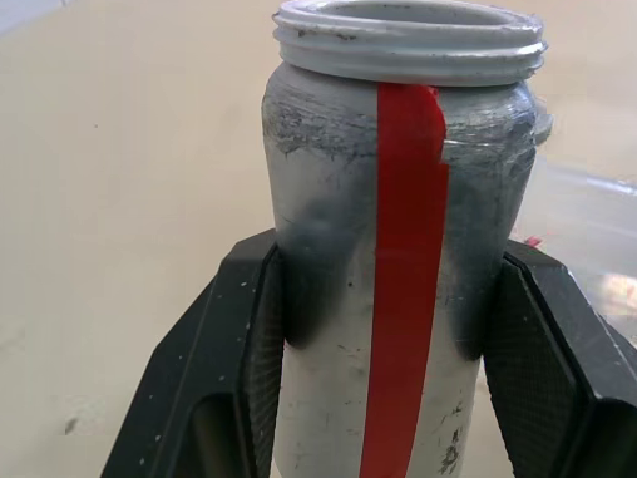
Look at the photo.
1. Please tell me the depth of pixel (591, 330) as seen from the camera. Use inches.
2.5 in.
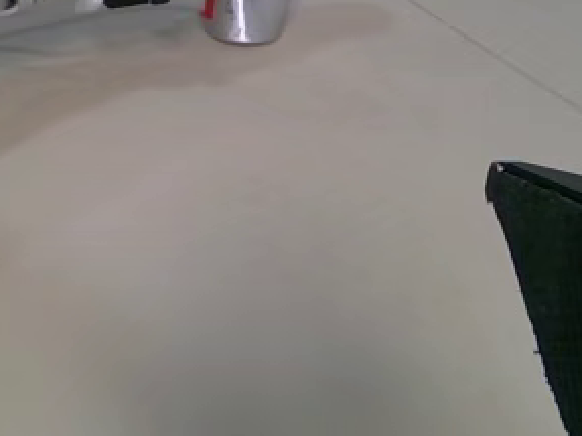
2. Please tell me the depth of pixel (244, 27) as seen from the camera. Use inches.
18.5 in.
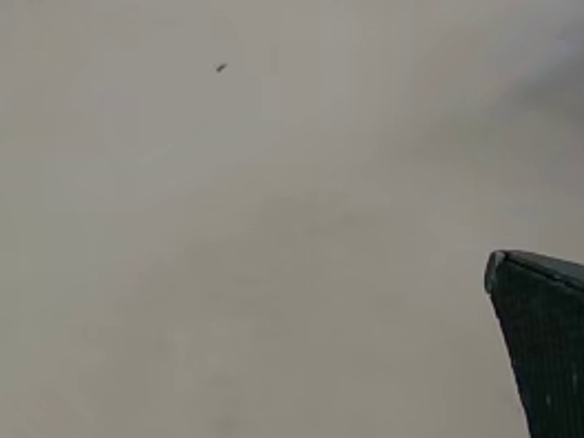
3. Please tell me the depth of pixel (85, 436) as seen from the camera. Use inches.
9.3 in.
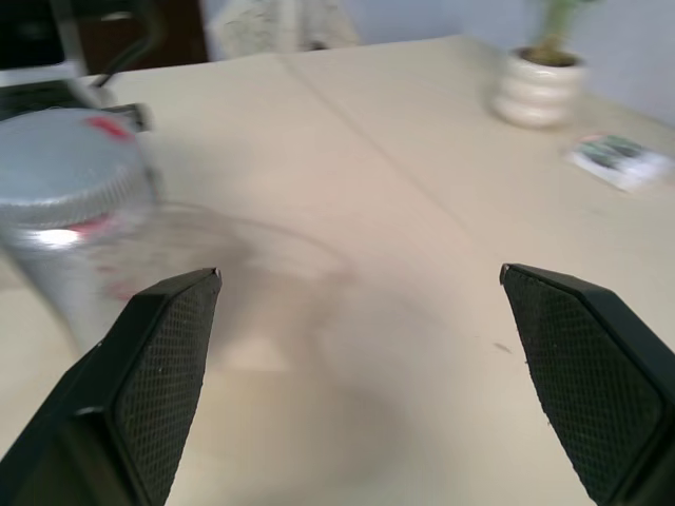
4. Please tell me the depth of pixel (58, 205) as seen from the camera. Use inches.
5.1 in.
